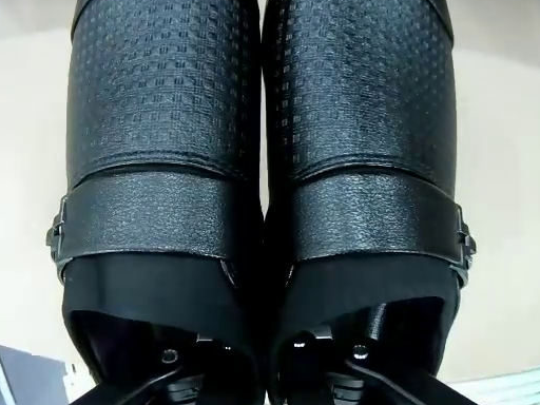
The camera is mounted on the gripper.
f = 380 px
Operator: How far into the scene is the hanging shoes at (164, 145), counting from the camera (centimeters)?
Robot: 10.5 centimeters
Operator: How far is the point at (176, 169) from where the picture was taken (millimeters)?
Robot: 105 millimeters
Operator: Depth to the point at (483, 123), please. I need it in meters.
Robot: 0.285 meters
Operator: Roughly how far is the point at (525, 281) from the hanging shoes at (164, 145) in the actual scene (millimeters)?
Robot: 366 millimeters
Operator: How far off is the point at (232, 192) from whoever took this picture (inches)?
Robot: 4.4 inches
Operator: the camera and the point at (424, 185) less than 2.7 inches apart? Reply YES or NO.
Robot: NO
